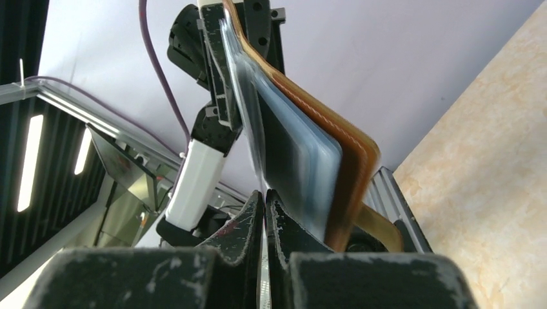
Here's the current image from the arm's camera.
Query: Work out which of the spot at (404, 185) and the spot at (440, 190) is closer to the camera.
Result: The spot at (440, 190)
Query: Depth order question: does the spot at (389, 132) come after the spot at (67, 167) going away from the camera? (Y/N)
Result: N
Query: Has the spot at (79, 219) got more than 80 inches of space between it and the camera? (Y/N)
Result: Y
